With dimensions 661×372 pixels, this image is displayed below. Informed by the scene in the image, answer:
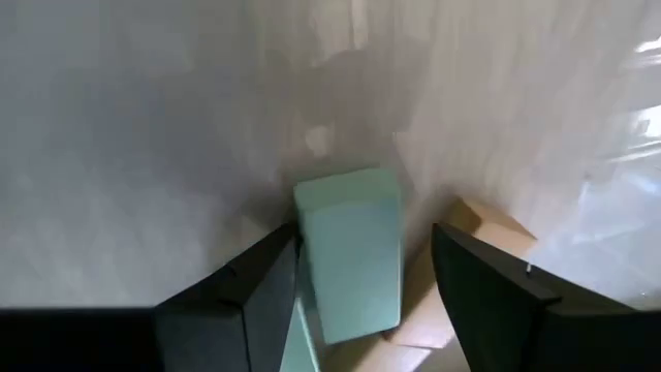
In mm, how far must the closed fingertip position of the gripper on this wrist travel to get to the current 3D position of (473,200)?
48

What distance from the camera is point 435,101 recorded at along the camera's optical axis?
0.344ft

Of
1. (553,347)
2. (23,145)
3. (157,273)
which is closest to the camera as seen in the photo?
(553,347)

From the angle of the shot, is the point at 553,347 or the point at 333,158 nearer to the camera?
the point at 553,347

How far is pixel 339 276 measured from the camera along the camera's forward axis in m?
0.107

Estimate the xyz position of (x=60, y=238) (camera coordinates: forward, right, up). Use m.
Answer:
(0.100, -0.081, -0.015)

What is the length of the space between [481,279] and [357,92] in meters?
0.059

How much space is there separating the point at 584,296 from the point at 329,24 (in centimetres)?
8.3

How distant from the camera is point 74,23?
76mm

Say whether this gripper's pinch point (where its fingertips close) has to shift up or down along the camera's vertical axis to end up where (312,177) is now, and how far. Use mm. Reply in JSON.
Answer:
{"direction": "up", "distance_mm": 22}

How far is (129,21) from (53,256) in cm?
7.6

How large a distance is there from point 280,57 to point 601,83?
0.361 feet

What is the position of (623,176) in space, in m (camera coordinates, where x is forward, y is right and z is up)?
(0.140, 0.123, 0.005)

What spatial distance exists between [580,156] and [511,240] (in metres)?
0.048

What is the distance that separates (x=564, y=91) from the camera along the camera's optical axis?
0.113 m

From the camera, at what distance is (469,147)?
116 millimetres

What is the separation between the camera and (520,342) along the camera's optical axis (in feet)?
0.211

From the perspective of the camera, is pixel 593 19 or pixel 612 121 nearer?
pixel 593 19

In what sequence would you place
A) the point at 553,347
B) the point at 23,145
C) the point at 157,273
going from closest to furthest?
the point at 553,347
the point at 23,145
the point at 157,273

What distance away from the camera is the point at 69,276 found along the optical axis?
10.7cm

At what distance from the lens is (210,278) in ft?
0.224

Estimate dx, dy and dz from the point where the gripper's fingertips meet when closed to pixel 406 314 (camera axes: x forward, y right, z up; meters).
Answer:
(0.021, 0.019, -0.031)

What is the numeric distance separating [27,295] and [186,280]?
4.8 centimetres

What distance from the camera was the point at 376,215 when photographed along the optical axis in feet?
0.325

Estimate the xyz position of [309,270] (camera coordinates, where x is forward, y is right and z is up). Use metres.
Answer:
(0.107, -0.007, -0.026)

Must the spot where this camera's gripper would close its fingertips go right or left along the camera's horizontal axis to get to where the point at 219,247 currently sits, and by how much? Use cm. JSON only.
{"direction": "left", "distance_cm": 4.8}
